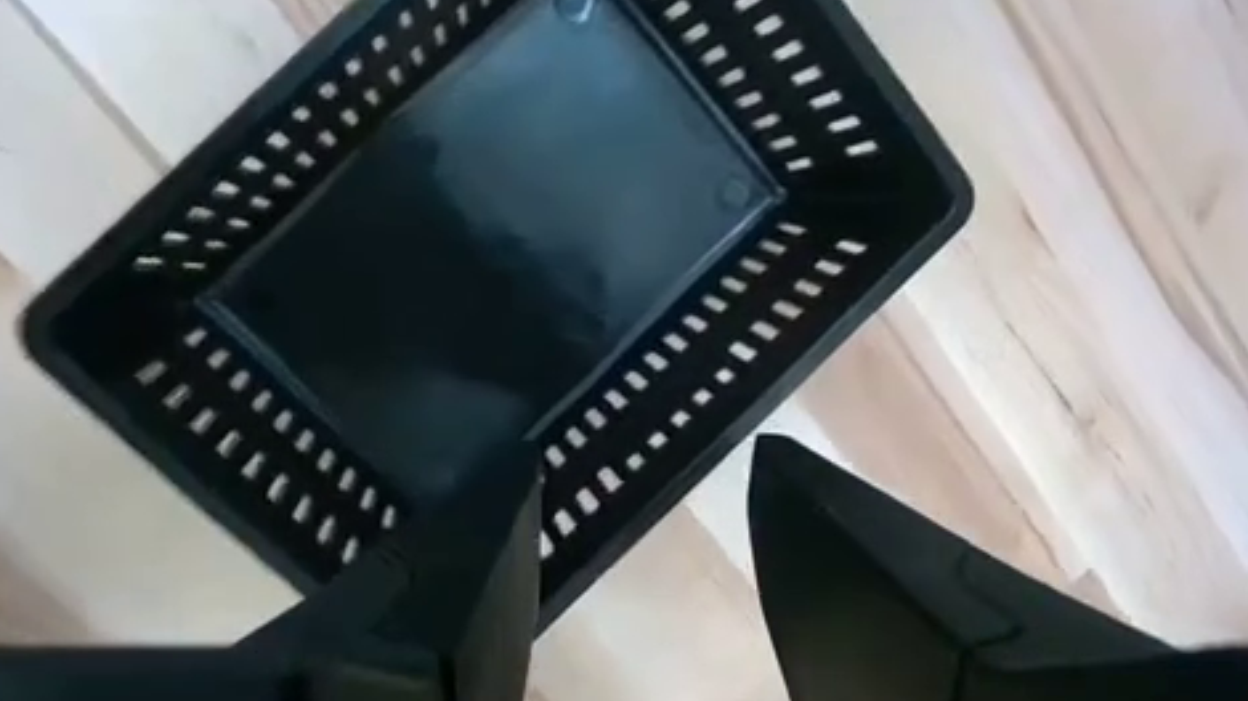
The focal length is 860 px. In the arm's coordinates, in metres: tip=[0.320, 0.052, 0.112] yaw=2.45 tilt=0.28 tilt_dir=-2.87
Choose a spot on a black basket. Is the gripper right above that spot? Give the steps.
Black basket: at (503, 272)
Spot straight below the gripper: (523, 337)
Offset right in the picture ≈ -0.005 m
Offset up in the picture ≈ 0.018 m
Picture right, in the arm's axes = (cos(yaw), sin(yaw)) = (cos(2.45), sin(2.45)) = (-0.770, 0.638)
Picture up, in the arm's axes = (-sin(yaw), cos(yaw)) = (-0.638, -0.770)
Move = offset right · picture right + offset up · picture up = -0.005 · (-0.770, 0.638) + 0.018 · (-0.638, -0.770) = (-0.008, -0.017) m
New position = tip + move = (0.320, 0.052) + (-0.008, -0.017) = (0.312, 0.035) m
Distance to move = √((-0.008)² + (-0.017)²) = 0.019 m
Lined up (within 0.02 m)? 0.019 < 0.02, so yes
